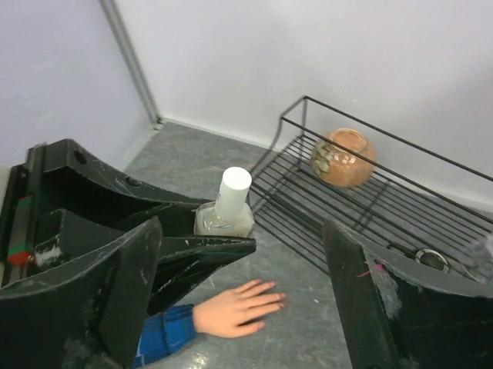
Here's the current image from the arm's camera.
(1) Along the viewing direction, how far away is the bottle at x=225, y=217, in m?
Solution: 0.178 m.
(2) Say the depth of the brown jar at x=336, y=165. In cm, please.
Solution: 57.0 cm.
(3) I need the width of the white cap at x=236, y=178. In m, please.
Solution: 0.015 m.
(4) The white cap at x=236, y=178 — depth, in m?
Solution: 0.162 m.
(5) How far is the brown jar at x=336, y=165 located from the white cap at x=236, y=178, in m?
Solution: 0.446 m.
